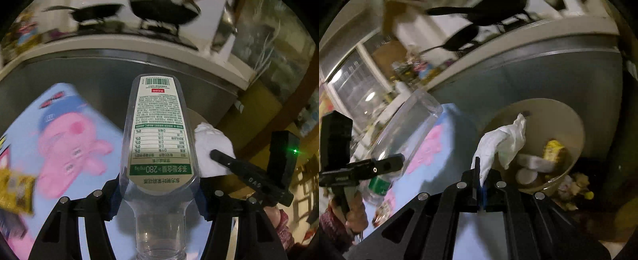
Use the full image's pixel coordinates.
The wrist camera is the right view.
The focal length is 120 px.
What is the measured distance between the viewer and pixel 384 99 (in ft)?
3.79

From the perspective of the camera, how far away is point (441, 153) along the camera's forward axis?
0.914ft

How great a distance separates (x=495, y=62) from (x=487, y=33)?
0.68 metres

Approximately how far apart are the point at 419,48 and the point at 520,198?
4.918ft

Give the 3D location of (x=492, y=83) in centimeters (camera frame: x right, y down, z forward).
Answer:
(5.5, -18.9, 46.3)

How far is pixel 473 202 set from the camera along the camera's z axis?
0.07m

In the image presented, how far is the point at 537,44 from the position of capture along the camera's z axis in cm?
22.9

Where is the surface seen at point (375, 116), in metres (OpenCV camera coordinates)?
(-1.225, -0.170, 1.069)

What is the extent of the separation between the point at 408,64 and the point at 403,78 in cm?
17.1

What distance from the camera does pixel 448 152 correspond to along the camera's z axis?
261mm

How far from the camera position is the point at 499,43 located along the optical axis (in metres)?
0.29

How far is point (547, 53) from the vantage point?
234mm

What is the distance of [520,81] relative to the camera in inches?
14.42

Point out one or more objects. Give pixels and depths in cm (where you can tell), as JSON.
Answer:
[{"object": "yellow wrapper", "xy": [552, 150], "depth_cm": 26.3}, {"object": "crumpled white tissue", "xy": [502, 144]}, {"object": "beige trash bin", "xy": [576, 128]}]

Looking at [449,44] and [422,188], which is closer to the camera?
[422,188]

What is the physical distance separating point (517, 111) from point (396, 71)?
1.40 meters

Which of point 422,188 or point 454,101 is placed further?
point 454,101

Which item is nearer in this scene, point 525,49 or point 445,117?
point 525,49
